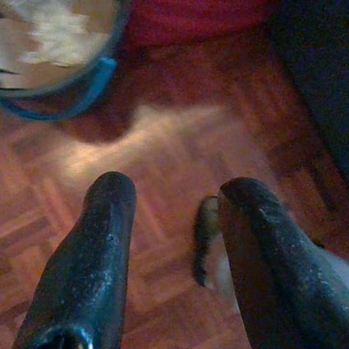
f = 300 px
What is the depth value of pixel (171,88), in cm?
61.1 centimetres
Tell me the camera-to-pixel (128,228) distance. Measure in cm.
7.4 centimetres
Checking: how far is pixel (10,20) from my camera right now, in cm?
42.6 centimetres
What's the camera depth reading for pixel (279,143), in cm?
63.1 centimetres
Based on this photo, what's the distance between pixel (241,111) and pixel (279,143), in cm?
10.5 centimetres
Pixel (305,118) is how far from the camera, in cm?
63.6 centimetres
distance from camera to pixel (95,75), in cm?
35.2 centimetres
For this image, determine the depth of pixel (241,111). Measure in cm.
62.4 centimetres
